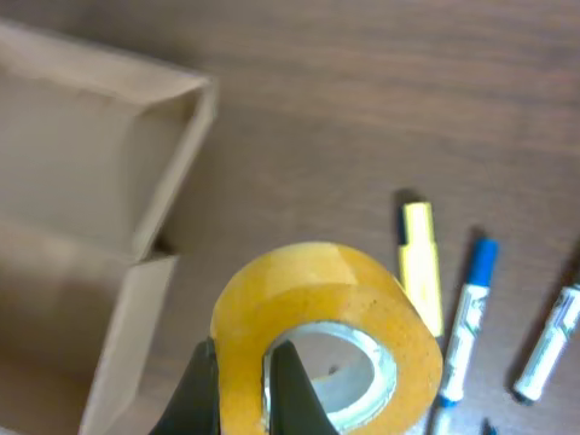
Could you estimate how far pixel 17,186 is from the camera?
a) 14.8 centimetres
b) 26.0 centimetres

b) 26.0 centimetres

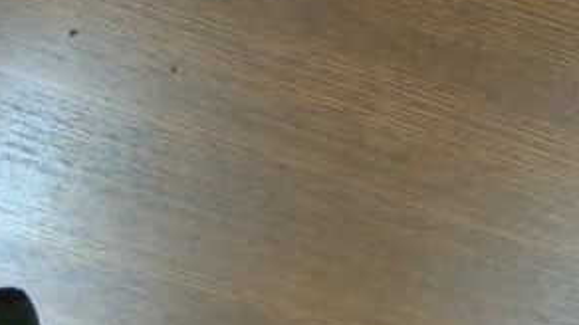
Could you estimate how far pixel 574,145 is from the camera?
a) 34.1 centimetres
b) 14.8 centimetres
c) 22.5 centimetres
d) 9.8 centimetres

c) 22.5 centimetres

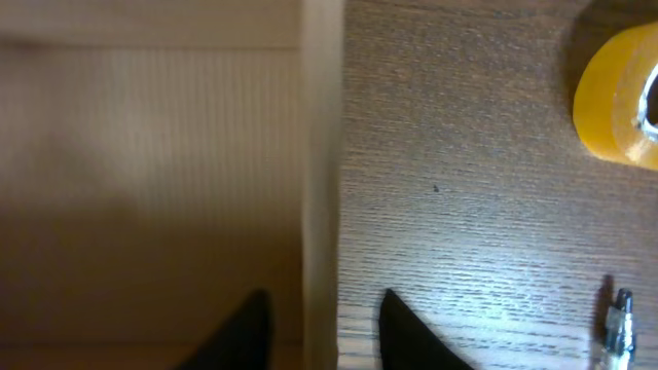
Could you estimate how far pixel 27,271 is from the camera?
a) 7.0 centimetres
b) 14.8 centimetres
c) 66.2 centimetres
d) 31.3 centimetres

b) 14.8 centimetres

